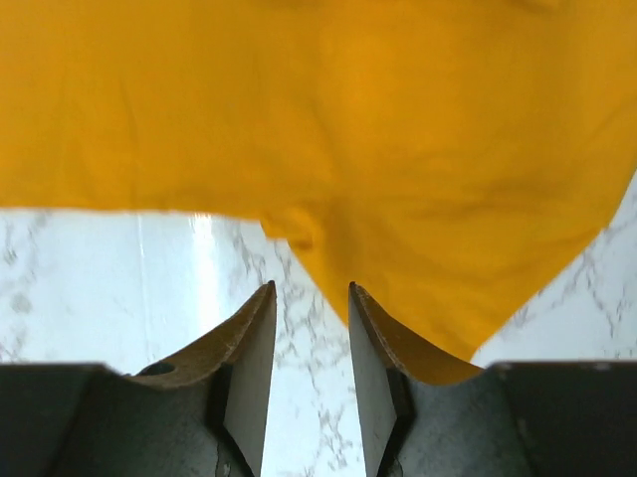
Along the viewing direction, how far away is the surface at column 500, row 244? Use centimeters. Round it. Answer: 23 cm
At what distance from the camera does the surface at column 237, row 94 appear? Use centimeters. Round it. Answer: 22 cm
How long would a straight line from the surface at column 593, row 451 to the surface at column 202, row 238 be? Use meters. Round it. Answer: 0.22 m
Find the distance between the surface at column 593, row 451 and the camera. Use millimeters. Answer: 29 mm
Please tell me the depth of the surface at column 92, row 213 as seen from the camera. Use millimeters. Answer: 234 mm
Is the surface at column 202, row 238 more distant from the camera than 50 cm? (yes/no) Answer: no
